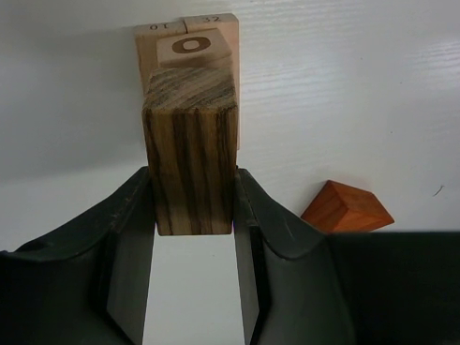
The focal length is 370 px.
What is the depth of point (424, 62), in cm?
21.3
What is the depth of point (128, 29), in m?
0.178
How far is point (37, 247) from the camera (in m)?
0.071
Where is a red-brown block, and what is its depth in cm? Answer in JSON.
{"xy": [343, 207], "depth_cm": 23.3}
